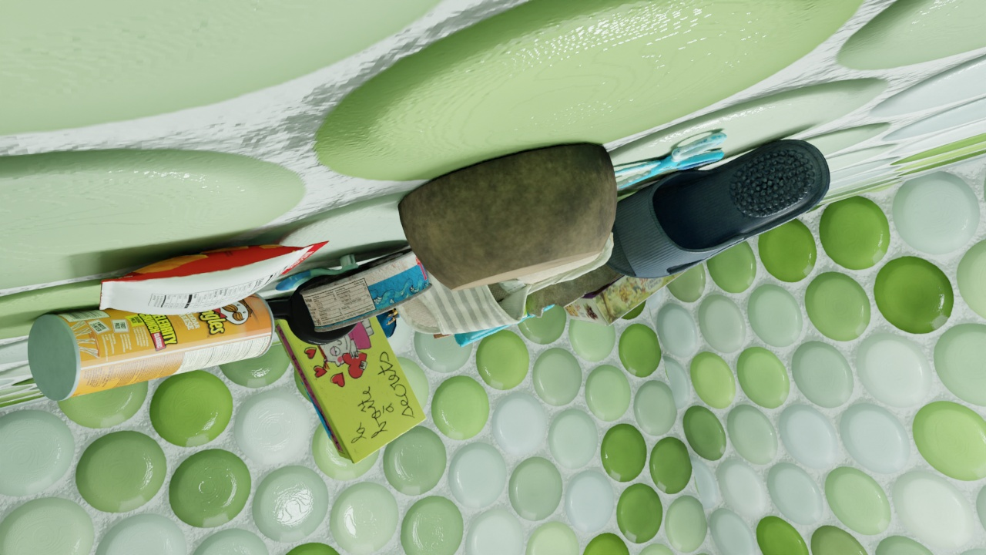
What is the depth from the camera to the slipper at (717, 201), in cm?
72.5
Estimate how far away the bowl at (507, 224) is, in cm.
52.5
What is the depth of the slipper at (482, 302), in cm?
78.3
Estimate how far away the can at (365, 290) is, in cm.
73.7
